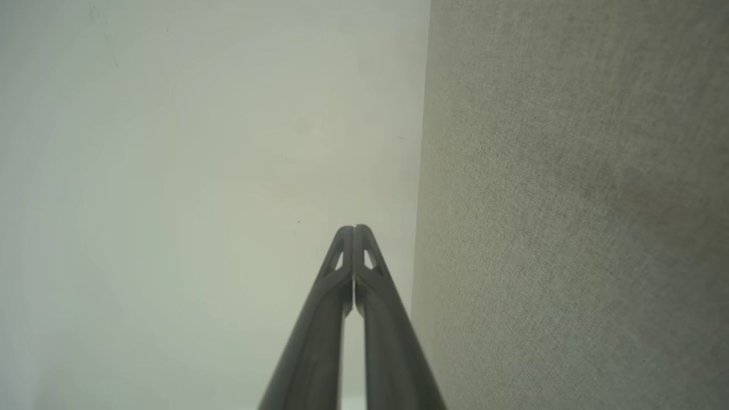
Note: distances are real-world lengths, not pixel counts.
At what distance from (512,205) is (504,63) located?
0.10 meters

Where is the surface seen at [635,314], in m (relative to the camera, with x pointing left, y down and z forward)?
(-0.122, 0.039, 0.121)

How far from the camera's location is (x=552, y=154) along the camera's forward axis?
0.16 meters

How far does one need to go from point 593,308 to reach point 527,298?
5.2 centimetres

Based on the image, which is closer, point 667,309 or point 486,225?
point 667,309

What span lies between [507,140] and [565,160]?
0.06m

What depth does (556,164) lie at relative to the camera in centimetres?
15.7

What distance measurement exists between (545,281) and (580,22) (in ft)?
0.46

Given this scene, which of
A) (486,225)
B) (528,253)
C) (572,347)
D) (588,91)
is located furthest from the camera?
(486,225)

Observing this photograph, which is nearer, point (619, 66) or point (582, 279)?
point (619, 66)

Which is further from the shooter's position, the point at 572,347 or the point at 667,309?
the point at 572,347

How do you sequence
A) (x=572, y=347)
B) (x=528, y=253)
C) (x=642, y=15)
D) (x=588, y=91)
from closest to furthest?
(x=642, y=15)
(x=588, y=91)
(x=572, y=347)
(x=528, y=253)

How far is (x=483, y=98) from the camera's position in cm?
22.7

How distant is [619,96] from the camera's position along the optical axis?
0.12 m

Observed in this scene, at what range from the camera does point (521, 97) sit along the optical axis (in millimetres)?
180

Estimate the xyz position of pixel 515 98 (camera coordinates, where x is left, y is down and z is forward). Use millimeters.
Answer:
(-101, -88, 187)

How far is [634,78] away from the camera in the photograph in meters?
0.11

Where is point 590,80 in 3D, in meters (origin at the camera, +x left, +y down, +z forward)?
(-0.108, -0.071, 0.130)

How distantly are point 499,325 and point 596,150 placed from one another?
15.7 cm

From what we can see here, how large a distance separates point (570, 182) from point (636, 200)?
35 millimetres

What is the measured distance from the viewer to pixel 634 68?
0.11 m

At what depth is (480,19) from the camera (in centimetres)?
22.1

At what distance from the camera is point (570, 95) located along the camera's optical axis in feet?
0.47
